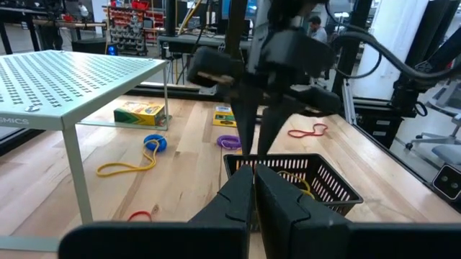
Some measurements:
**Question:** Give three numbers, x, y, z, in inches: the position of the purple coil relative to the camera, with axes x right, y down, z forward.
**Answer:** -0.4, 0.8, 19.7

